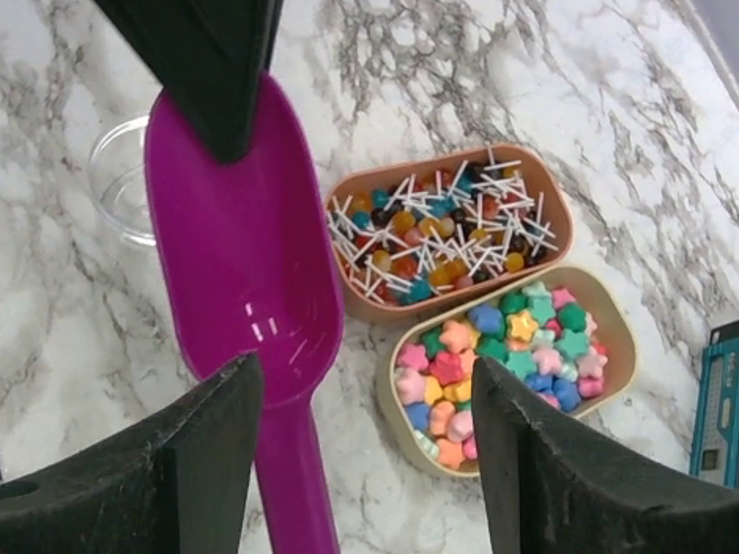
Operator: Need depth of the spot at pixel (230, 19) from the camera.
Robot: 19.8 cm
Operator: Estimate how far from the lens the spot at pixel (117, 156) is.
Robot: 42.9 cm
Operator: What is the depth value of the spot at pixel (285, 101)?
Robot: 21.1 cm
Operator: Which one is closer to the lens, the spot at pixel (245, 192) or the spot at pixel (604, 487), in this image?
Robot: the spot at pixel (604, 487)
Operator: Camera distance of the spot at pixel (197, 441)?
Robot: 10.2 cm
Operator: Could you work out the distance between the spot at pixel (197, 441) and the spot at pixel (245, 192)?
Robot: 14.0 cm
